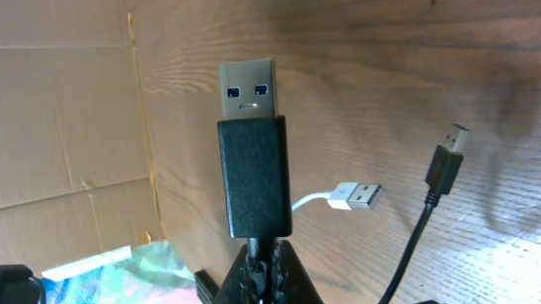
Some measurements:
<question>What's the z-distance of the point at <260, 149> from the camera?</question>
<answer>9.0 cm</answer>
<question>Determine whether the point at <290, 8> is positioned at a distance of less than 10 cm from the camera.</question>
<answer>no</answer>
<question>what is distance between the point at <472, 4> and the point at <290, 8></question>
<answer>16.2 cm</answer>
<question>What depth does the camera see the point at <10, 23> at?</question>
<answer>71.7 cm</answer>
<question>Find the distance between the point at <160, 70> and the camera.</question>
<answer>69.7 cm</answer>
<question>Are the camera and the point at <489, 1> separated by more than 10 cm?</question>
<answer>yes</answer>
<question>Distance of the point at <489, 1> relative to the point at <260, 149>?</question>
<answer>16.0 cm</answer>
